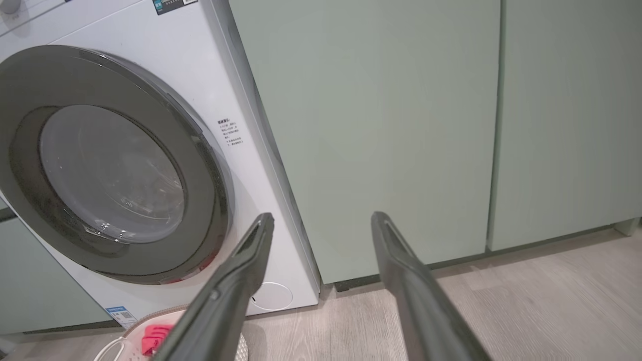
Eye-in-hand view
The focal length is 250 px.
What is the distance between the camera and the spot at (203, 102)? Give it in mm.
416mm
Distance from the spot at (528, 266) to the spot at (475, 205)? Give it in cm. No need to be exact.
28cm
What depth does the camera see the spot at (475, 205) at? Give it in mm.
546mm
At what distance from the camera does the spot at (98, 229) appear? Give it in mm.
552mm
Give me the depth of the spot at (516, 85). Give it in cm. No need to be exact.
43cm
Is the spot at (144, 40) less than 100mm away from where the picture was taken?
no
